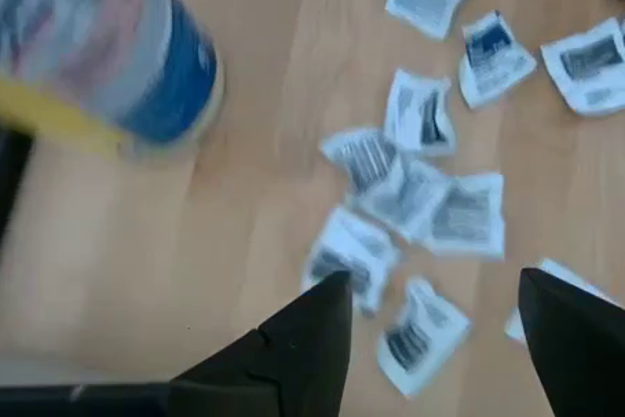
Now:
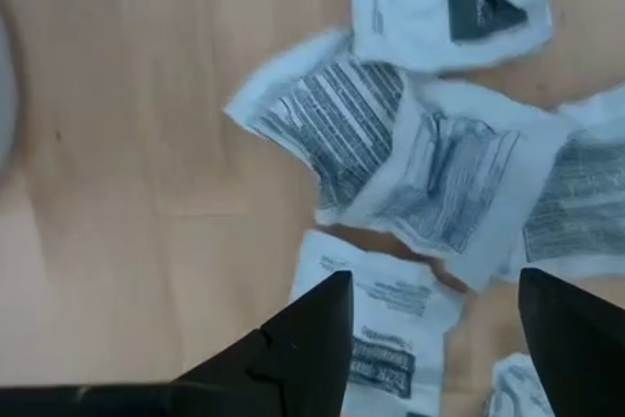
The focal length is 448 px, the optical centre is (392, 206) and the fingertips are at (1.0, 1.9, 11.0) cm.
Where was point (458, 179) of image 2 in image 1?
[410, 195]
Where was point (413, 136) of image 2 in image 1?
[397, 173]
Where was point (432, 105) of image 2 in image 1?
[407, 163]
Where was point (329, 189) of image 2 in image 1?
[355, 186]
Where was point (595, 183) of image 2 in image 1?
[463, 209]
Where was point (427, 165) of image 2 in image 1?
[399, 187]
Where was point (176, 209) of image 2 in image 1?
[274, 185]
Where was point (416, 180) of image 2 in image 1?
[393, 192]
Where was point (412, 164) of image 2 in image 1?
[394, 186]
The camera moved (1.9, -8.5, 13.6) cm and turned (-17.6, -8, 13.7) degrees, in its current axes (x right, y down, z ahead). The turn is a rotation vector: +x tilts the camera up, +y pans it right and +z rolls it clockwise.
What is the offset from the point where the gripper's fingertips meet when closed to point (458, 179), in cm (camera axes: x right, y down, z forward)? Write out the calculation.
Match in image 1: (410, 195)
Lens distortion: small
Corrected for the turn = (410, 195) rotated by (17.6, 8, -13.7) degrees = (456, 39)
Disparity in y = 39 − 179 = -140 px
Pixels from centre = 39 − 206 = -167 px
Depth = (focal length × move down − pixels from centre × move ahead) / disparity = (448 × (-8.5) − (-167) × 13.6) / (-140) = (-3808 − (-2271.2)) / (-140) = -1536.8 / (-140) = 11.0 cm
Right of the camera = (x − centre x) × depth / focal length = (458 − 392) × 11.0 / 448 = 1.6 cm
Down from the camera = (y − centre y) × depth / focal length = (179 − 206) × 11.0 / 448 = -0.7 cm
From the fingertips = (right, down, depth) − fingertips = (1.6, -0.7, 11.0) − (1.0, 1.9, 11.0) = (0.6, -2.6, 0.0) cm
Between the fingers? no
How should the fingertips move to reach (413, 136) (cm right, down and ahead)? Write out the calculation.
Match in image 1: (397, 173)
Lens distortion: small
Corrected for the turn = (397, 173) rotated by (17.6, 8, -13.7) degrees = (437, 19)
Disparity in y = 19 − 136 = -117 px
Pixels from centre = 19 − 206 = -187 px
Depth = (focal length × move down − pixels from centre × move ahead) / disparity = (448 × (-8.5) − (-187) × 13.6) / (-117) = (-3808 − (-2543.2)) / (-117) = -1264.8 / (-117) = 10.8 cm
Right of the camera = (x − centre x) × depth / focal length = (413 − 392) × 10.8 / 448 = 0.5 cm
Down from the camera = (y − centre y) × depth / focal length = (136 − 206) × 10.8 / 448 = -1.7 cm
From the fingertips = (right, down, depth) − fingertips = (0.5, -1.7, 10.8) − (1.0, 1.9, 11.0) = (-0.5, -3.6, -0.2) cm
Between the fingers? no
